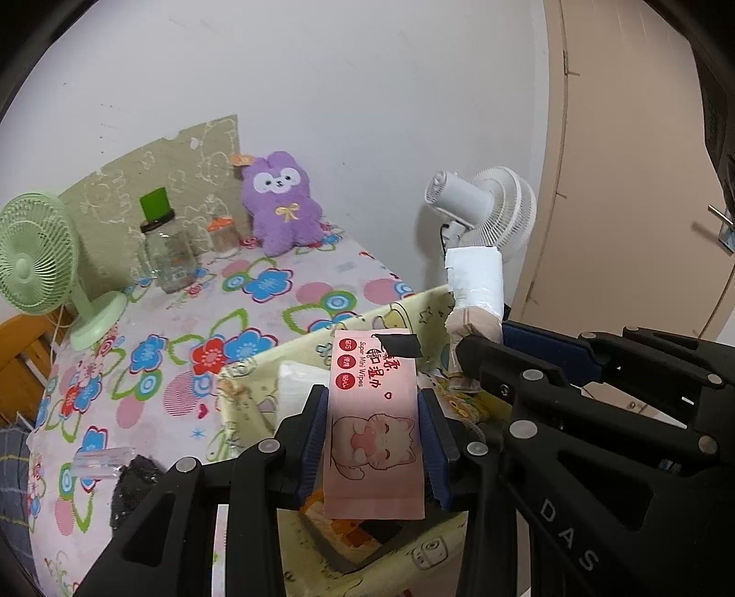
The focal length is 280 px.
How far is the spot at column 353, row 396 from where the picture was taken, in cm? About 11.7cm
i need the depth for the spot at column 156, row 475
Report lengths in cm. About 17.3cm
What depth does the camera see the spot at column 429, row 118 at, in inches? About 23.5in
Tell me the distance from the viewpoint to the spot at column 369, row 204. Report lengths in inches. About 26.9in
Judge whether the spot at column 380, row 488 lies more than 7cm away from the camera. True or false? True
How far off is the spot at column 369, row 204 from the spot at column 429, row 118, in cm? About 29.7cm
